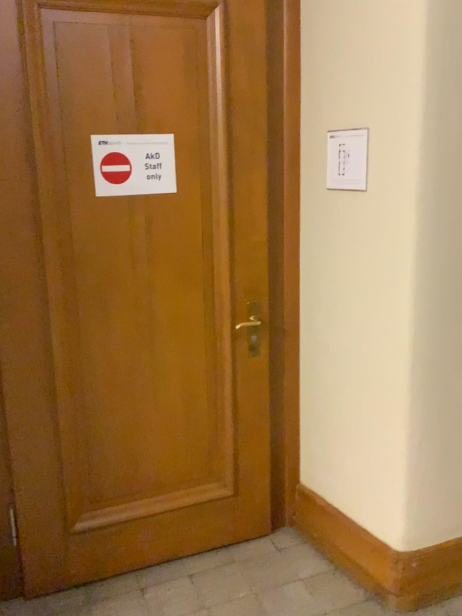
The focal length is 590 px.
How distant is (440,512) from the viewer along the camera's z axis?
7.45ft

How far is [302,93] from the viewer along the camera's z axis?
228 cm

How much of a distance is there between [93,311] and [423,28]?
4.80ft

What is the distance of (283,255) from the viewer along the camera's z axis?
2.43 metres

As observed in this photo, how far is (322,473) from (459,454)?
595 millimetres

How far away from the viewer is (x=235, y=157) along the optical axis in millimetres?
2259

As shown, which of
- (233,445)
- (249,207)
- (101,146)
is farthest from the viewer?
(233,445)

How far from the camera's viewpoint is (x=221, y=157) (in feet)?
7.29

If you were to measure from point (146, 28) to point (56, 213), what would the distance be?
722 mm

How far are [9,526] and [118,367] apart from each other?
29.1 inches

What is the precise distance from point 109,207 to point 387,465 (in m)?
1.39

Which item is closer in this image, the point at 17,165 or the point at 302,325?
the point at 17,165

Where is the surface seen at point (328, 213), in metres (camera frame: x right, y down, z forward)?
(0.38, -0.37, 2.28)

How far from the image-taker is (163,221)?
7.24 ft

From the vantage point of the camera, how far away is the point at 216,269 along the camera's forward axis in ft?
7.60

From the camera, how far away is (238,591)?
2328 mm

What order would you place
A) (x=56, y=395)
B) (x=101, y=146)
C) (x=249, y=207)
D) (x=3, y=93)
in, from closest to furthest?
(x=3, y=93) → (x=101, y=146) → (x=56, y=395) → (x=249, y=207)

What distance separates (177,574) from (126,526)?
28 cm

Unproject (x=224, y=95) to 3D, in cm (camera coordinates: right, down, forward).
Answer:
(-2, -79, 217)

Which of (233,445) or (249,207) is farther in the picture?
(233,445)

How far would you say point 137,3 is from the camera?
6.49 ft

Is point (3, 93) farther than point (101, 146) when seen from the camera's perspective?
No

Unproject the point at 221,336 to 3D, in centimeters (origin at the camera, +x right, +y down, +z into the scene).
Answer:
(-4, 11, 238)
